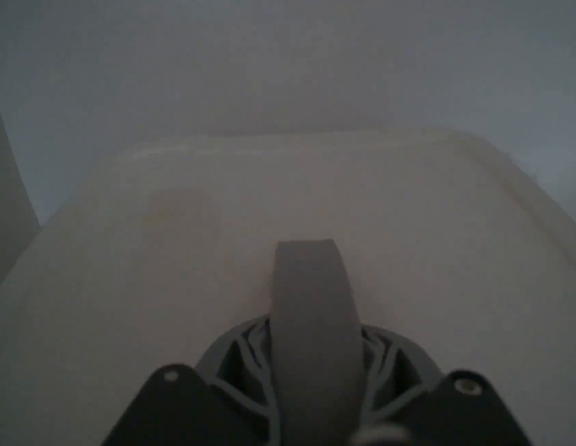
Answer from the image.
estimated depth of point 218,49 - 12.0 inches
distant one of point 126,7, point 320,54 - point 320,54
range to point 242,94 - 13.0 inches
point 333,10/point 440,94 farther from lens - point 440,94
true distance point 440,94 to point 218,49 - 10.2 inches
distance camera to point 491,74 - 14.7 inches
